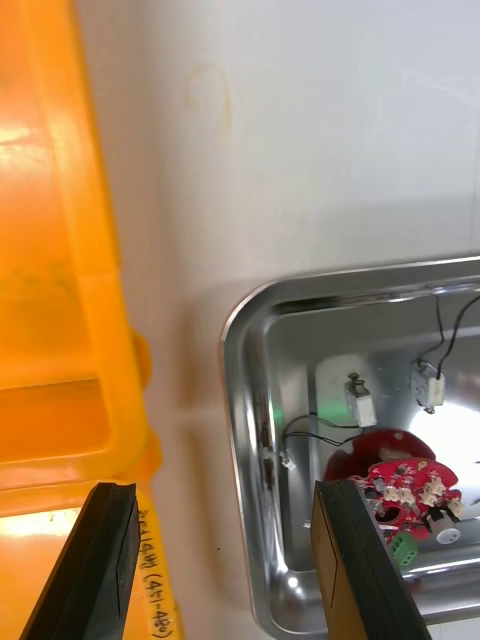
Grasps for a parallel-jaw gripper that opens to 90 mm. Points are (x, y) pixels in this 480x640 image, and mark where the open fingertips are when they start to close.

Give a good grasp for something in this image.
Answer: [[334, 408], [385, 398]]

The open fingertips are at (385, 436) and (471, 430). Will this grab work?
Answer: No

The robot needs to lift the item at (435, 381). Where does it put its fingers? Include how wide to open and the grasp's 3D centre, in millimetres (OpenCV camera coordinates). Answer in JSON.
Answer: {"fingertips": [[404, 392], [453, 391]], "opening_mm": 33, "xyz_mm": [126, 52, 249]}

